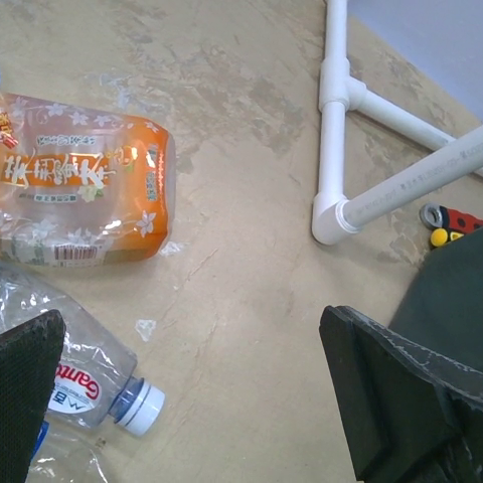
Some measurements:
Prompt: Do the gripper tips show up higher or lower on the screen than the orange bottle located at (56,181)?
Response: In the image, the gripper tips appear lower than the orange bottle located at (56,181).

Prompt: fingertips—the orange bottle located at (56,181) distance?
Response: Distance is 17.7 centimeters.

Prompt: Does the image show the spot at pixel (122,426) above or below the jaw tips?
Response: In the image, the spot at pixel (122,426) is below the jaw tips.

